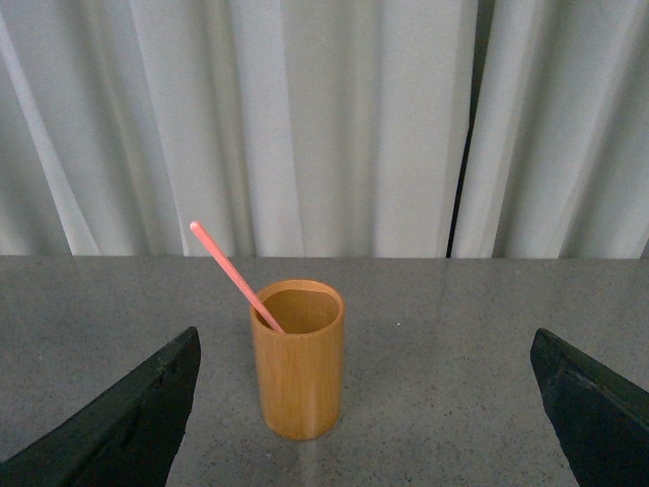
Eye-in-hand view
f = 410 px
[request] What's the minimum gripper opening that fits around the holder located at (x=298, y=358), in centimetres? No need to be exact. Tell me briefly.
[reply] About 8 cm across.
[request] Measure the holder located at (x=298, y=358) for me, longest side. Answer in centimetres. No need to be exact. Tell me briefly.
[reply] Looks like 15 cm.
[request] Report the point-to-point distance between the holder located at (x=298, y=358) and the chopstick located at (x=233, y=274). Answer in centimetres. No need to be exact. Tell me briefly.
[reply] Looks like 8 cm.
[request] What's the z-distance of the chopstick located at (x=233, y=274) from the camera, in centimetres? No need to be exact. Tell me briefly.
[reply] That's 32 cm.
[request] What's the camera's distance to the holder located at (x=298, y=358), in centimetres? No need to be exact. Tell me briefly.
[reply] It's about 32 cm away.
